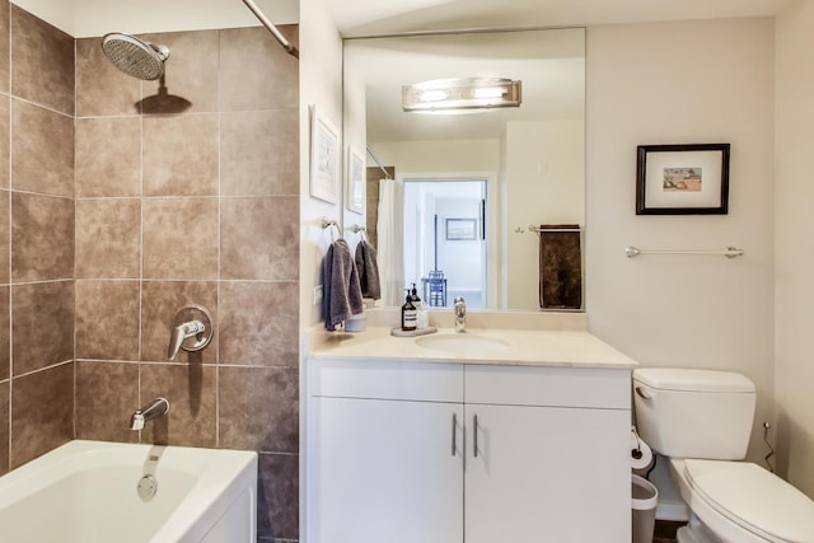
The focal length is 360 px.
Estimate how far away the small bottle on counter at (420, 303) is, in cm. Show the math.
Edge pixels: (414, 283), (423, 328)
Physical size ≈ 23.4 cm
Size in pixels = √((423 - 414)² + (328 - 283)²) = 46 px
Distance = focal length × physical size / size in pixels = 360 × 23.4 / 46 = 183.1 cm
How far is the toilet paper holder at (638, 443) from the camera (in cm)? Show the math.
Edge pixels: (634, 427), (634, 464)
Physical size ≈ 16.1 cm
Size in pixels = 464 - 427 = 37 px
Distance = focal length × physical size / size in pixels = 360 × 16.1 / 37 = 156.6 cm
